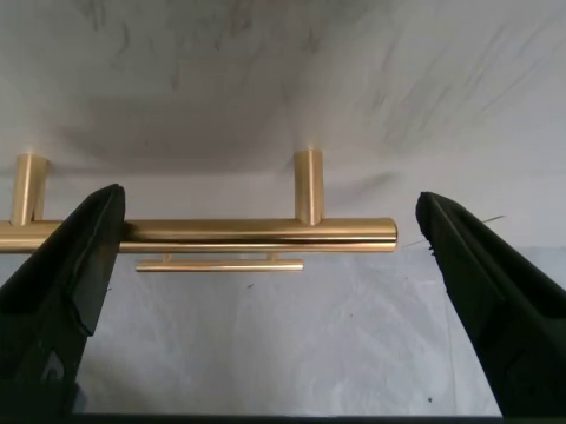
The distance between the lens and pixel (151,350) is 20.2 inches.
The distance between the camera and pixel (183,353) comes out to 20.2 inches.
Pixel (438,388) is at a depth of 20.9 inches.
Seen from the camera, pixel (326,359) lies at a depth of 20.6 inches.
The direct distance between pixel (183,353) and pixel (151,350) works out to 1.7 inches.
The picture puts pixel (293,289) at a depth of 21.0 inches.
As the crow flies, pixel (438,388) to pixel (326,359) is 6.0 inches.
